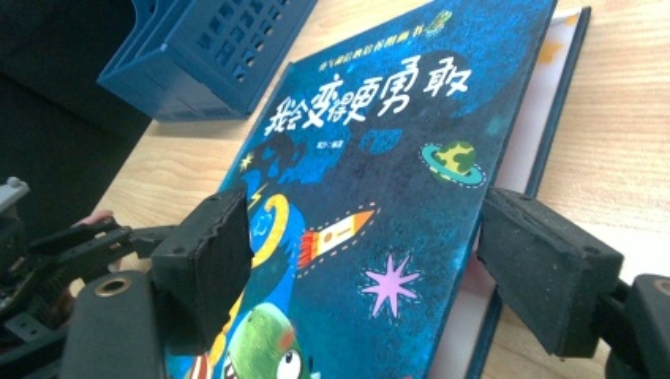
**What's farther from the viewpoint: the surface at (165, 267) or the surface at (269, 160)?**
The surface at (269, 160)

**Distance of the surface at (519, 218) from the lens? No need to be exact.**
About 8 centimetres

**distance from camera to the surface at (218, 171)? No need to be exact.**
About 30 centimetres

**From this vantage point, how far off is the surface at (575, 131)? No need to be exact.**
About 13 centimetres

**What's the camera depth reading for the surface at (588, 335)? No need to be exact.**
About 7 centimetres

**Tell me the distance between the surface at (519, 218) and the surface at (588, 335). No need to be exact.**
About 3 centimetres

